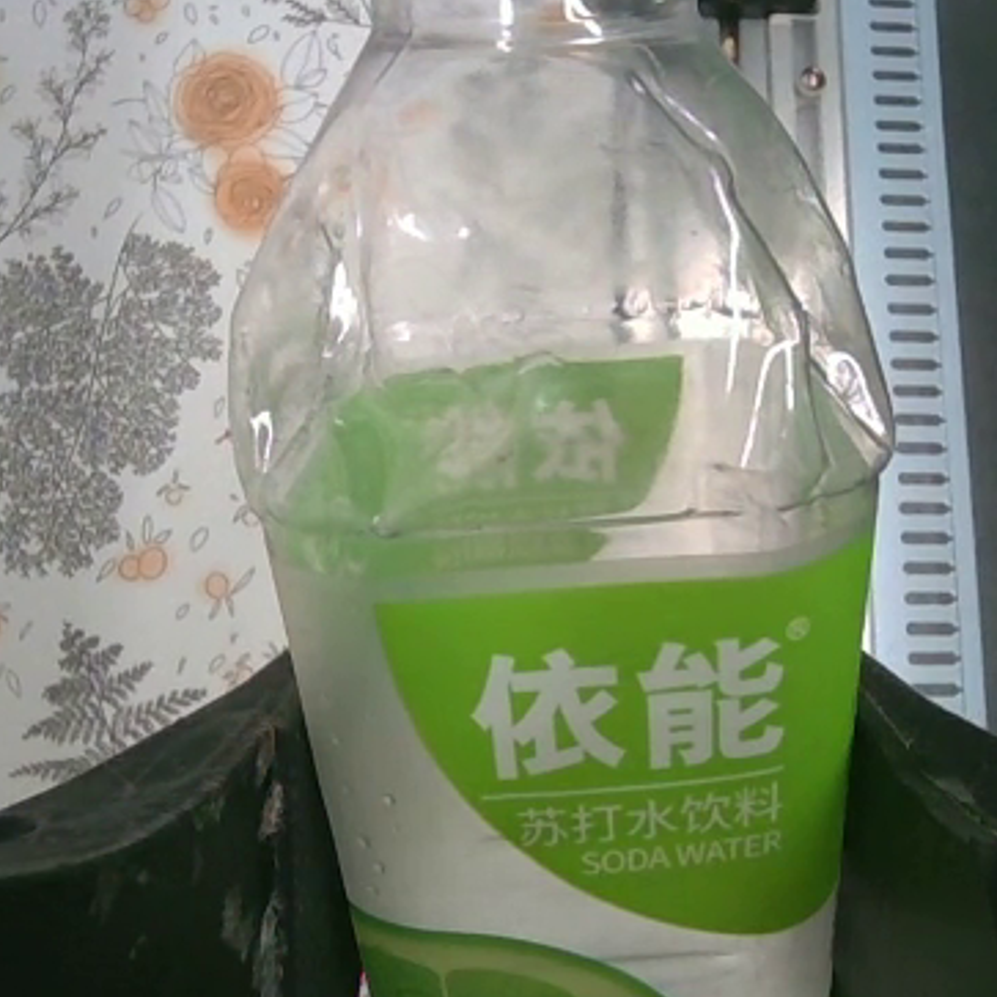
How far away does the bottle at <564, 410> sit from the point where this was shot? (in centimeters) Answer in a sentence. The bottle at <564, 410> appears at a camera distance of 8.2 cm.
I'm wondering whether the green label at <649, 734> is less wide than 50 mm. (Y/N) Y
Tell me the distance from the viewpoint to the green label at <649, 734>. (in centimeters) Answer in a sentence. From the lens, the green label at <649, 734> is about 9.0 cm away.
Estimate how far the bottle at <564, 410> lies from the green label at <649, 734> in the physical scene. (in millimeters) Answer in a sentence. The direct distance between the green label at <649, 734> and the bottle at <564, 410> works out to 29 mm.
